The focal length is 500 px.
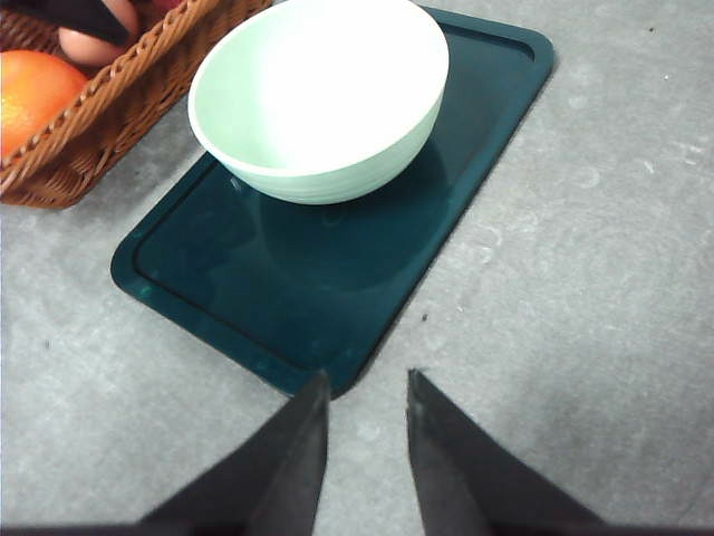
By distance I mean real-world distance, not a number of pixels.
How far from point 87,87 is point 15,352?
14.9 centimetres

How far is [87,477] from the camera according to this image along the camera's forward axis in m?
0.235

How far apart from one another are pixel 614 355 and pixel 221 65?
0.244m

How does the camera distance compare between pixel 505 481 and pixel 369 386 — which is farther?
pixel 369 386

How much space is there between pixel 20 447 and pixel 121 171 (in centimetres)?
17.3

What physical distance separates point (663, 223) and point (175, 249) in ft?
0.848

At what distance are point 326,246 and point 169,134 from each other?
15.3 centimetres

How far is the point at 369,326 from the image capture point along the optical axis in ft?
0.790

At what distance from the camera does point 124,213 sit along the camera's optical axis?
1.027 feet

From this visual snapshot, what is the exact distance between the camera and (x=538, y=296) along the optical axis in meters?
0.243

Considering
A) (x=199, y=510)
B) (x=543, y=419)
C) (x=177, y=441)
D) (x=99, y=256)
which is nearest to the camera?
(x=199, y=510)

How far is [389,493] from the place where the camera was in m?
0.211

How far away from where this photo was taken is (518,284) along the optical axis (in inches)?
9.76

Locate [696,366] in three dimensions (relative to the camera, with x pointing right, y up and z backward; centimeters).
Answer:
(14.1, -4.3, -21.6)

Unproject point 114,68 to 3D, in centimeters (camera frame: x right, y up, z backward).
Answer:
(-14.0, 11.0, -28.2)

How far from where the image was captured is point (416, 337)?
0.243 m

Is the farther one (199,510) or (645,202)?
(645,202)

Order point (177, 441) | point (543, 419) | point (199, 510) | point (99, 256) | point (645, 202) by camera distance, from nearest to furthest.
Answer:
1. point (199, 510)
2. point (543, 419)
3. point (177, 441)
4. point (645, 202)
5. point (99, 256)

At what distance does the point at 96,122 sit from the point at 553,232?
26.6 centimetres

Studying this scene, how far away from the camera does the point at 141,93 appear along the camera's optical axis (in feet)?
1.046

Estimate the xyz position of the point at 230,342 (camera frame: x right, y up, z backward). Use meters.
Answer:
(-0.067, -0.037, -0.248)

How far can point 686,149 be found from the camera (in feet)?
0.886
